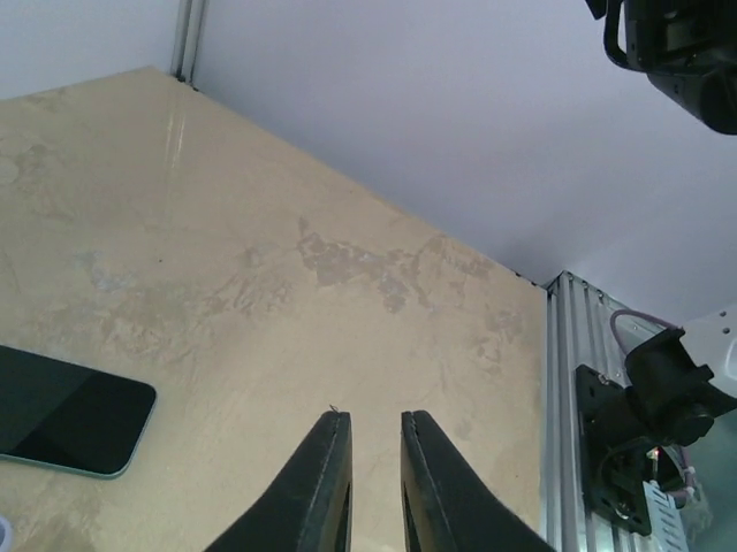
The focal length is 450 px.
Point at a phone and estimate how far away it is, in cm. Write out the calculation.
Position in the image: (75, 419)
Edges: (54, 468), (79, 366)
Size in pixels = sqrt((79 - 54)^2 + (468 - 366)^2) = 105 px
True size ≈ 7.1 cm
Depth = focal length * true size / size in pixels = 450 * 7.1 / 105 = 30.4 cm
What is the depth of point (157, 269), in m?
0.425
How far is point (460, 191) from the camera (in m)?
0.733
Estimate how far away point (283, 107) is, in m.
0.741
